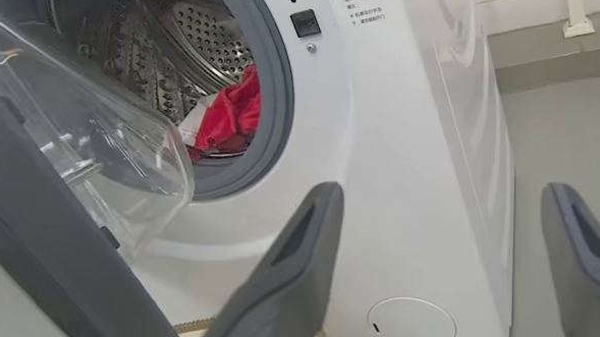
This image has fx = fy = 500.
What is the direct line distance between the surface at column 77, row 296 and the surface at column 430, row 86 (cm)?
Just about 27.3 centimeters.

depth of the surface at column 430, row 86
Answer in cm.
The camera is 39.4 centimeters from the surface at column 430, row 86.

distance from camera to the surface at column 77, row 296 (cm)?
25.8 centimeters, roughly.

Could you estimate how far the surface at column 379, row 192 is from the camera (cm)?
Roughly 47.4 centimeters.

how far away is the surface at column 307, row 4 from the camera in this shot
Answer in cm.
Estimated at 40.7 centimeters.

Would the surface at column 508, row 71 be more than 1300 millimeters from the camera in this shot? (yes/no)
no

